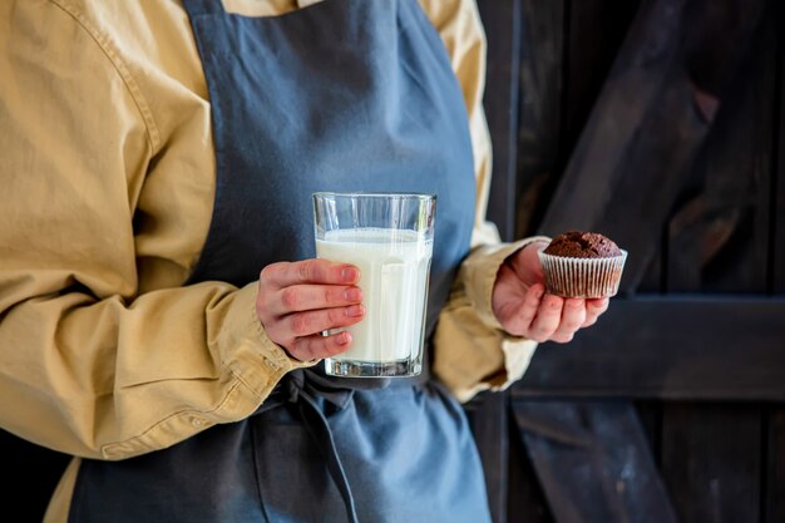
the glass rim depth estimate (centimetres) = 100.0
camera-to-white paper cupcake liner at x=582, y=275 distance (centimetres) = 107.8
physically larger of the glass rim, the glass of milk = glass of milk
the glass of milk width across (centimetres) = 8.2
